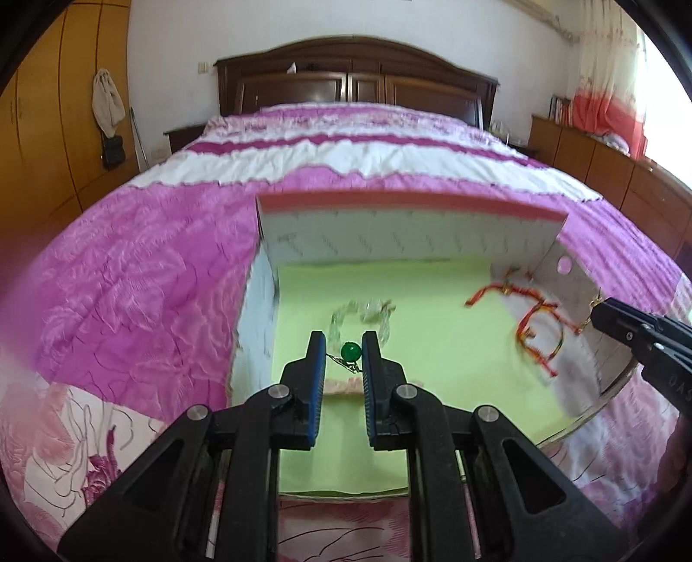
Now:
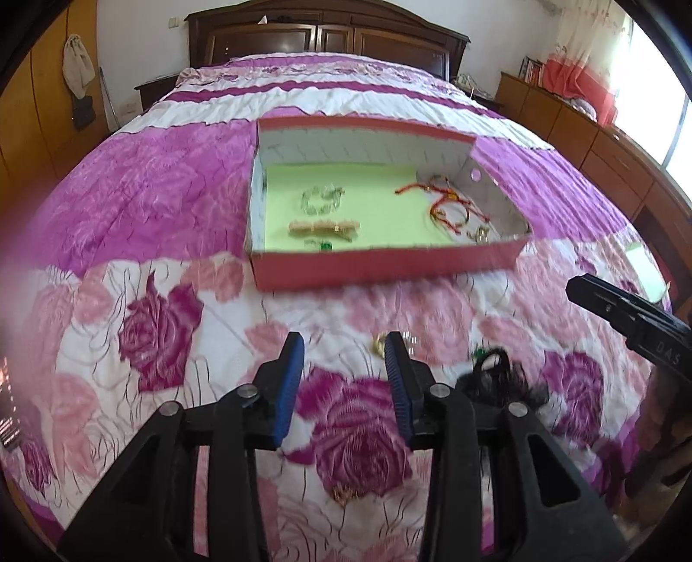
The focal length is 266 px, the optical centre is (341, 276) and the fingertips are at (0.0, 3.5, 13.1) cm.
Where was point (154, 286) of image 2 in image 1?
[113, 453]
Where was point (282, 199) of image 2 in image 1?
[300, 323]
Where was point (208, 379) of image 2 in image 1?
out of view
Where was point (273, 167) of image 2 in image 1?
[288, 269]
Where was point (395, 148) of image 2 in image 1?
[467, 234]
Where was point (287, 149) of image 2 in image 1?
[308, 241]
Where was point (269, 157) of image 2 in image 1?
[280, 253]
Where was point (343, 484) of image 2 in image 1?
out of view
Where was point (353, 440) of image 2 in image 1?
out of view
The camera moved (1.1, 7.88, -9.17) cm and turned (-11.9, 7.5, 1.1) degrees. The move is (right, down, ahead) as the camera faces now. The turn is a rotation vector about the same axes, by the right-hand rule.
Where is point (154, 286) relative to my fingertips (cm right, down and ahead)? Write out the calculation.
In image 1: (113, 453)
Lens distortion: too large to triangulate
Depth by eye ≈ 18.0 cm
Right of the camera ≈ -15.5 cm
Down from the camera ≈ 0.8 cm
Offset = (right, down, depth) - fingertips = (-15.5, 0.8, 18.0) - (0.0, 3.5, 13.1) = (-15.5, -2.7, 4.9) cm
Between the fingers? no
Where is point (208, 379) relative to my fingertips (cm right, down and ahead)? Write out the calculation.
In image 1: out of view, so can't triangulate
Depth by eye ≈ 14.3 cm
Right of the camera ≈ -8.3 cm
Down from the camera ≈ 6.5 cm
Offset = (right, down, depth) - fingertips = (-8.3, 6.5, 14.3) - (0.0, 3.5, 13.1) = (-8.3, 3.0, 1.2) cm
Between the fingers? no
